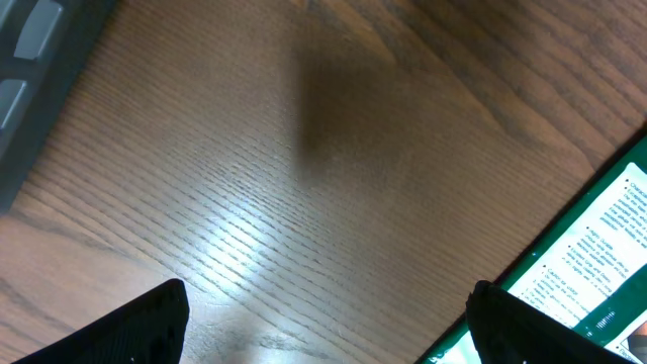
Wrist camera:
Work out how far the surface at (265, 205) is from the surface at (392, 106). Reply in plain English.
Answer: That's roughly 9.4 centimeters.
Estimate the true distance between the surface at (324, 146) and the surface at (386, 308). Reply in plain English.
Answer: About 11.1 centimeters apart.
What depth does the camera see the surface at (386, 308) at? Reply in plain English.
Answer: About 20.9 centimeters.
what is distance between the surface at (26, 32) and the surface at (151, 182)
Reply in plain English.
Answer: About 8.7 centimeters.
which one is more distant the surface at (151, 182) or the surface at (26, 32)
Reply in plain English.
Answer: That would be the surface at (151, 182).
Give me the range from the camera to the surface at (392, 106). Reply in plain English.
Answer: It's 18.8 centimeters away.
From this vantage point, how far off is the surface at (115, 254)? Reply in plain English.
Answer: 20.0 centimeters from the camera.
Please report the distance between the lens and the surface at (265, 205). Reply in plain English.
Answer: That's 19.6 centimeters.
